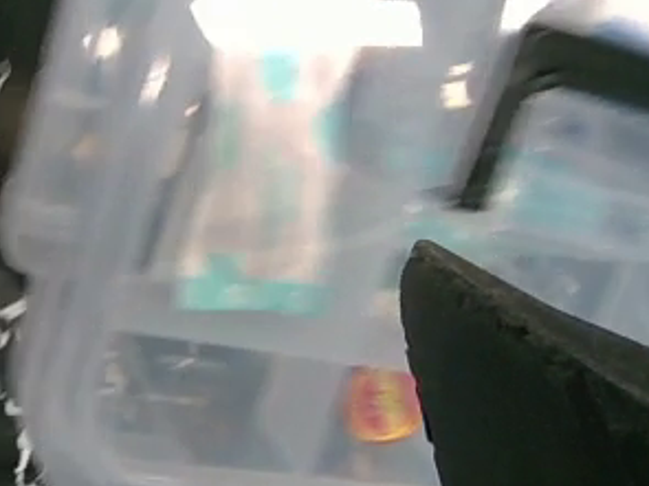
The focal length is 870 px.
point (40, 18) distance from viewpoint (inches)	10.1
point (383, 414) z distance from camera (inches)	8.0
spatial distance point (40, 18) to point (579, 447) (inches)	8.6
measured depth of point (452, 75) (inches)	7.0
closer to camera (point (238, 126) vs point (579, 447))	point (579, 447)
